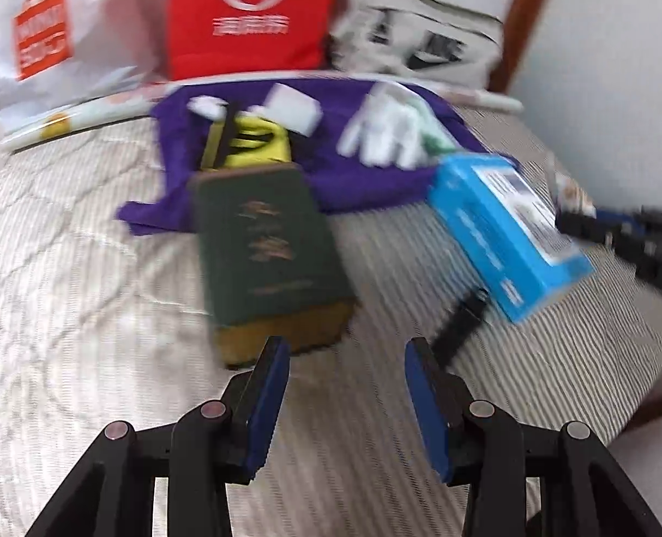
<question>Give me the depth of the striped bed near x=79, y=318. Reply in plain English.</question>
<answer>The striped bed near x=79, y=318 has a depth from the camera of 20 cm.</answer>
<question>Give me the depth of pixel x=500, y=73. Reply in plain English.</question>
<answer>Pixel x=500, y=73 has a depth from the camera of 66 cm.</answer>
<question>Give me the depth of pixel x=114, y=406. Reply in plain English.</question>
<answer>Pixel x=114, y=406 has a depth from the camera of 17 cm.</answer>
<question>Give me the depth of pixel x=502, y=456. Reply in plain English.</question>
<answer>Pixel x=502, y=456 has a depth from the camera of 6 cm.</answer>
<question>Give me the depth of pixel x=613, y=189. Reply in plain English.</question>
<answer>Pixel x=613, y=189 has a depth from the camera of 49 cm.</answer>
<question>Give me the depth of pixel x=541, y=369. Reply in plain English.</question>
<answer>Pixel x=541, y=369 has a depth from the camera of 24 cm.</answer>
